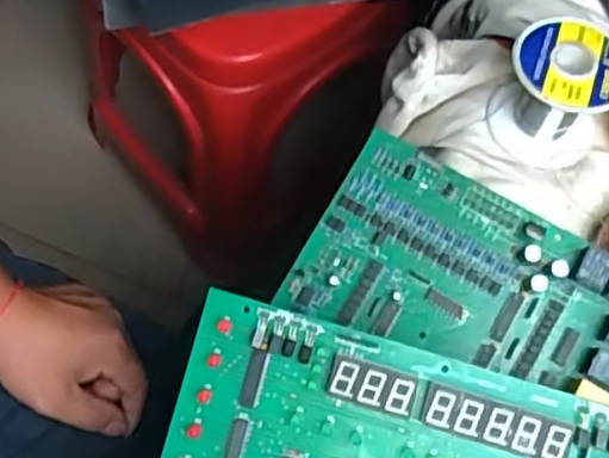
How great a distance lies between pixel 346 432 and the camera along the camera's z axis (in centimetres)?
35.4

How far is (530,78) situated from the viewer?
16.22 inches

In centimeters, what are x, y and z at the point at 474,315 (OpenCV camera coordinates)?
(8.9, 4.5, 40.4)

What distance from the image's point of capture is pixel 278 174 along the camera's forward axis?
46.58 inches

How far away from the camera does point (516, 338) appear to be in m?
0.40

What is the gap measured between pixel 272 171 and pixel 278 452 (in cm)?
85.0

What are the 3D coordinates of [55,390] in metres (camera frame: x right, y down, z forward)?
(-0.162, 0.104, 0.499)

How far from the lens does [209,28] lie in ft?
2.30

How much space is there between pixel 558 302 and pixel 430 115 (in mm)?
153

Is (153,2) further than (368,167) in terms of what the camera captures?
Yes

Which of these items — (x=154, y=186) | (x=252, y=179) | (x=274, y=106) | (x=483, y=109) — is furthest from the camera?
(x=252, y=179)

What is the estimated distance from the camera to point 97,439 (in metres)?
0.56

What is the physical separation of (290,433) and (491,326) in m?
0.12

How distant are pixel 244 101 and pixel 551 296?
0.44 meters

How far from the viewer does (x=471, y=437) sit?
1.131ft

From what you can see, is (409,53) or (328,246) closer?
(328,246)

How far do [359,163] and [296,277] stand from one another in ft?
0.24

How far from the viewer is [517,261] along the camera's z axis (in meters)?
0.41

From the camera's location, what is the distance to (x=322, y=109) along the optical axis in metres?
1.11

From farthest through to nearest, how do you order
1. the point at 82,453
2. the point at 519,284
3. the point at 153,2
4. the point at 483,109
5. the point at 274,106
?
the point at 274,106, the point at 153,2, the point at 82,453, the point at 483,109, the point at 519,284

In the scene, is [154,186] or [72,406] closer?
[72,406]

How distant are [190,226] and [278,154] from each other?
20.9 centimetres

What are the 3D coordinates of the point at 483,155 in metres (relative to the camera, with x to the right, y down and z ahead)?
(0.109, -0.045, 0.462)
